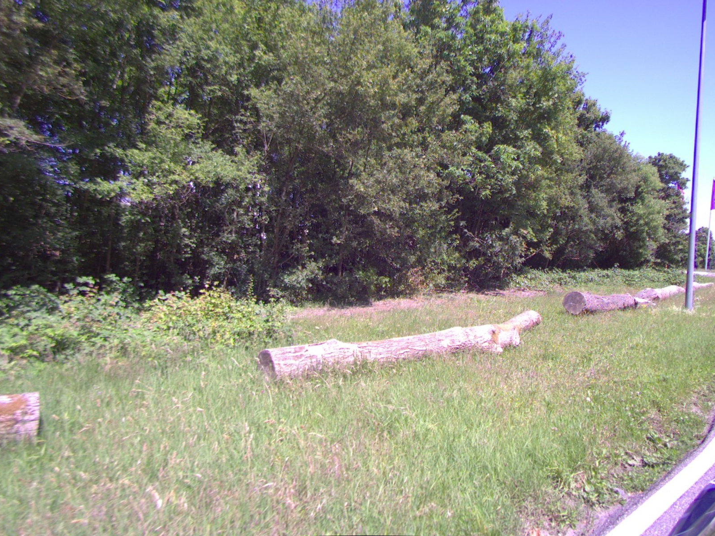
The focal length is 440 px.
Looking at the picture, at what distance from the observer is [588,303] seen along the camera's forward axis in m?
10.2

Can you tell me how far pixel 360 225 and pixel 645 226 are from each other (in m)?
21.0

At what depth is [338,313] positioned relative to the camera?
9583 millimetres

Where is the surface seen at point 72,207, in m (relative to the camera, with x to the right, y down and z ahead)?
(-7.93, -1.62, 12.51)

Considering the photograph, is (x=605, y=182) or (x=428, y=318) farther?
(x=605, y=182)

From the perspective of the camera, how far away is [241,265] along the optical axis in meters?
12.0

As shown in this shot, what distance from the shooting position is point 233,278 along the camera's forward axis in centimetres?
1263

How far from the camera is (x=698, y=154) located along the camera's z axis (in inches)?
432

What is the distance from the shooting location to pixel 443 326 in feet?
24.8

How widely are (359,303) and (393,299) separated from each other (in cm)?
118

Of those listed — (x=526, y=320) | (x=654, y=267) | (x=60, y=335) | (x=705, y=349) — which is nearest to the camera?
(x=60, y=335)

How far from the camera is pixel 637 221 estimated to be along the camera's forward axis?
24.9m

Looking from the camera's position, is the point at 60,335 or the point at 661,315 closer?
the point at 60,335

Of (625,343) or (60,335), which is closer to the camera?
(60,335)

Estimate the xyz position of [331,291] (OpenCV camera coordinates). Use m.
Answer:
(-0.67, 0.59, 11.41)

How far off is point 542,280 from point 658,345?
12573 mm

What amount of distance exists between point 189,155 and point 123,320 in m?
3.58

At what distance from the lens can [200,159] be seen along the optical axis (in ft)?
31.7

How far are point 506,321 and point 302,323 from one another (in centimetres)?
352

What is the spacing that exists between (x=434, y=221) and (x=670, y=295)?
9.02m

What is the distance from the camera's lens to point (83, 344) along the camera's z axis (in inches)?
218

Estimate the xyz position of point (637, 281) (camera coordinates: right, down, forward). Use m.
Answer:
(14.14, 0.63, 22.07)

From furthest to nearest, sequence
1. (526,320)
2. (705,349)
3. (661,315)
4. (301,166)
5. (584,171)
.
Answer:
(584,171)
(301,166)
(661,315)
(526,320)
(705,349)
